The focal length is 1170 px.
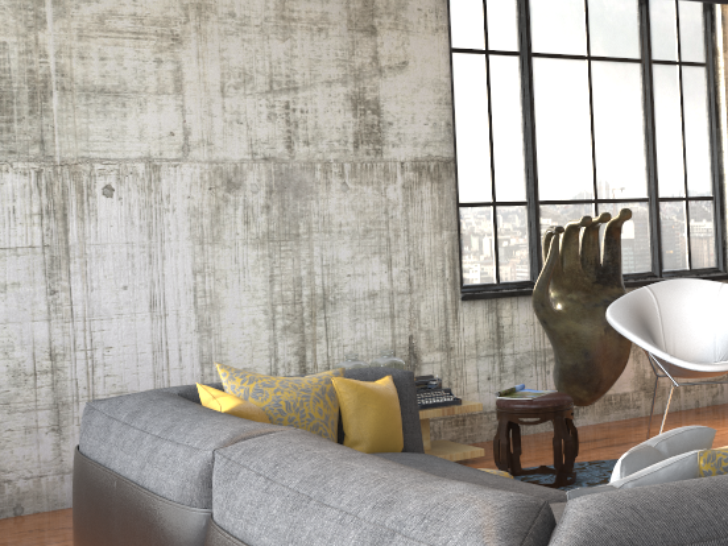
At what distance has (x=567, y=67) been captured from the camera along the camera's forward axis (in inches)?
322

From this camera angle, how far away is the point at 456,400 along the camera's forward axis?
22.7 ft

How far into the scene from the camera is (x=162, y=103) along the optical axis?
6704 mm

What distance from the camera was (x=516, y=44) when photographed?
314 inches

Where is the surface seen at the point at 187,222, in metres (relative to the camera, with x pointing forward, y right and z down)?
(6.77, -1.00, -0.29)

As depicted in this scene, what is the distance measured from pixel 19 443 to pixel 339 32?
3.03 metres

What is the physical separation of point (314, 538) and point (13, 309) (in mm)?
4280

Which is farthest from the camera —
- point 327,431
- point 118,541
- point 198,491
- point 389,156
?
point 389,156

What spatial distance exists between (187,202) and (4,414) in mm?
1504

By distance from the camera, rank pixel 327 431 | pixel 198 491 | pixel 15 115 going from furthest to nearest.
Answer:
pixel 15 115, pixel 327 431, pixel 198 491

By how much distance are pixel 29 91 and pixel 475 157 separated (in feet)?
9.59

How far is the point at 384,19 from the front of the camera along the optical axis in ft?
24.2

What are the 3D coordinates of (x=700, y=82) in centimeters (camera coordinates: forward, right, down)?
(880, 260, -147)

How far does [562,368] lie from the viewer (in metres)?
7.38

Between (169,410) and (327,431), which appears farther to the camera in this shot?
(327,431)

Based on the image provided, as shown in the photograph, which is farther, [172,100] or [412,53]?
[412,53]

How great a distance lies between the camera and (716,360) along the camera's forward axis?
6876mm

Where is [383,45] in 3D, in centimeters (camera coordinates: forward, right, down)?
(737, 12, -144)

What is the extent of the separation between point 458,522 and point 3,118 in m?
4.85

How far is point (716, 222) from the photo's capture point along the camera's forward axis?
8.85 m

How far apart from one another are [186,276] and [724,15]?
4.74 m

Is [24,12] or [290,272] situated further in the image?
[290,272]

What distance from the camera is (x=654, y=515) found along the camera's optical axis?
6.64 feet
